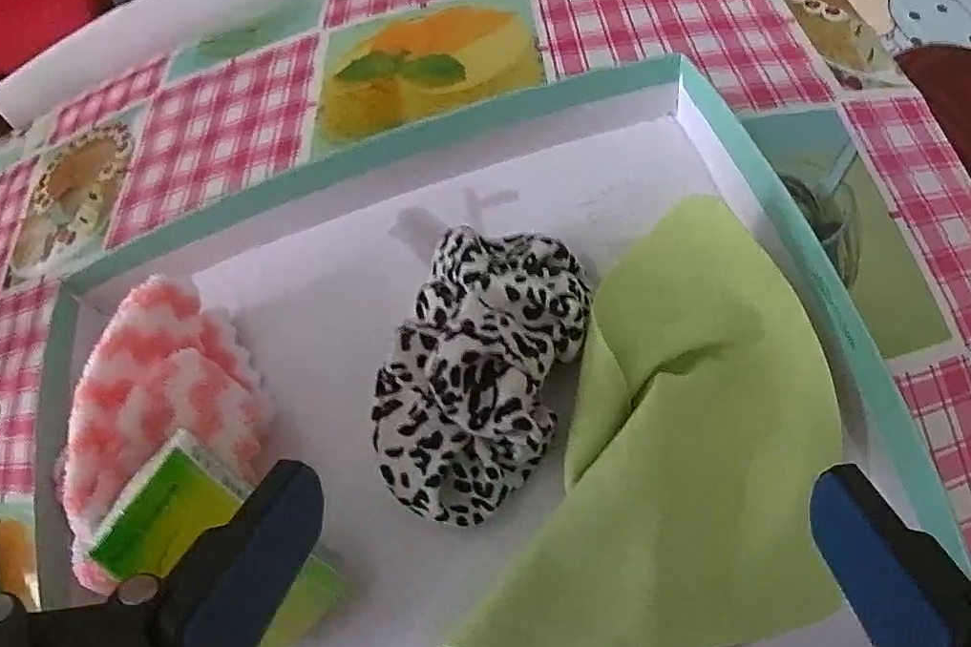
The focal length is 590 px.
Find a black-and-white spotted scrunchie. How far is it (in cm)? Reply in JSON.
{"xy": [480, 375], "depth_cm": 15.1}
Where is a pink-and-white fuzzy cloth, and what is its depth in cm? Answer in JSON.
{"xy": [170, 375], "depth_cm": 15.5}
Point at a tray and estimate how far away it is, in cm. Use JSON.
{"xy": [399, 175], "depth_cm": 21.9}
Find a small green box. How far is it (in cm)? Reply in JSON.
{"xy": [170, 513], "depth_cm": 11.7}
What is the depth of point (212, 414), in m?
0.16
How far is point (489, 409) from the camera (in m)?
0.15
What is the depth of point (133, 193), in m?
0.26
